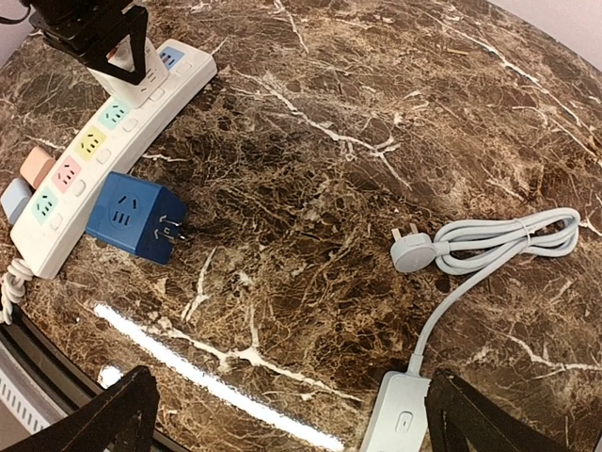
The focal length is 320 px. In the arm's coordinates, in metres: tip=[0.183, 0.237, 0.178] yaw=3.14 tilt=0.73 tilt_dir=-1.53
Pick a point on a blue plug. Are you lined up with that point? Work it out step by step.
Blue plug: pixel (136, 217)
Going straight down, the gripper lands at: (301, 346)
Gap right in the picture: about -0.125 m
Gap up in the picture: about 0.096 m
Picture right, in the arm's axes = (cos(yaw), sin(yaw)) = (cos(3.14), sin(3.14)) = (-1.000, 0.002)
Picture up, in the arm's axes = (-sin(yaw), cos(yaw)) = (-0.002, -1.000)
Move = gap right * picture right + gap up * picture up = -0.125 * (-1.000, 0.002) + 0.096 * (-0.002, -1.000) = (0.125, -0.096) m
New position = tip + move = (0.183, 0.237) + (0.125, -0.096) = (0.308, 0.141) m
Length of the move = sqrt(0.125^2 + (-0.096)^2) = 0.158 m
Lined up (within 0.02 m)? 0.158 >= 0.02, so no
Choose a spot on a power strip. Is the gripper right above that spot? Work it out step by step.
Power strip: pixel (118, 134)
Going straight down, the gripper lands at: (301, 346)
Gap right in the picture: about -0.184 m
Gap up in the picture: about 0.196 m
Picture right, in the arm's axes = (cos(yaw), sin(yaw)) = (cos(3.14), sin(3.14)) = (-1.000, 0.002)
Picture up, in the arm's axes = (-sin(yaw), cos(yaw)) = (-0.002, -1.000)
Move = gap right * picture right + gap up * picture up = -0.184 * (-1.000, 0.002) + 0.196 * (-0.002, -1.000) = (0.184, -0.196) m
New position = tip + move = (0.183, 0.237) + (0.184, -0.196) = (0.367, 0.041) m
Length of the move = sqrt(0.184^2 + (-0.196)^2) = 0.269 m
Lined up (within 0.02 m)? 0.269 >= 0.02, so no
